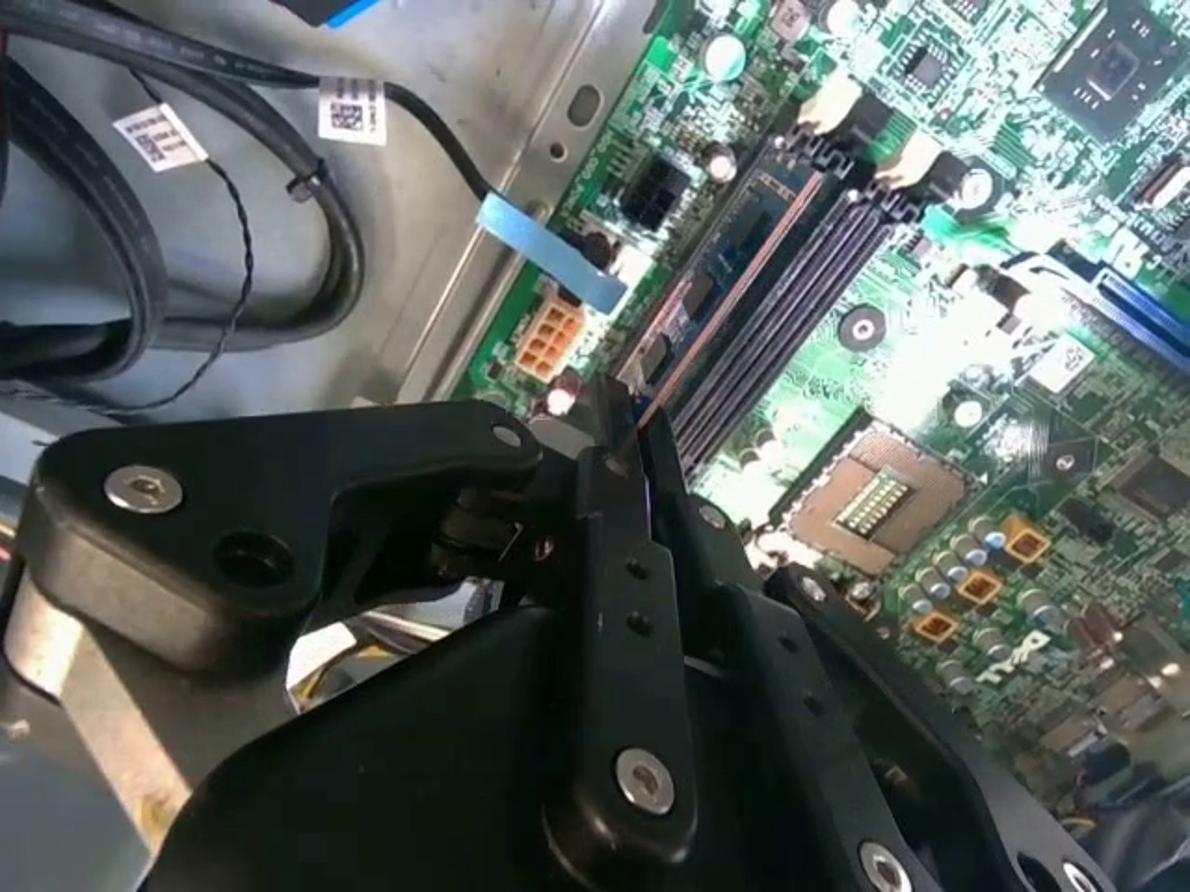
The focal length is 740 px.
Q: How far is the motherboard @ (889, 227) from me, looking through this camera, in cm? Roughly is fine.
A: 16 centimetres
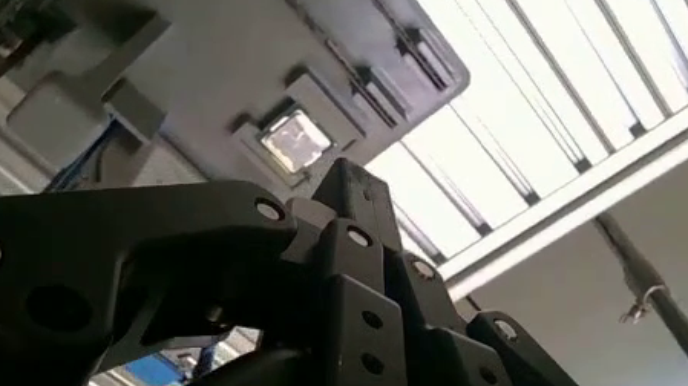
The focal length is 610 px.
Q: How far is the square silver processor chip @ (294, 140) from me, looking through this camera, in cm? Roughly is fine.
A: 37 centimetres
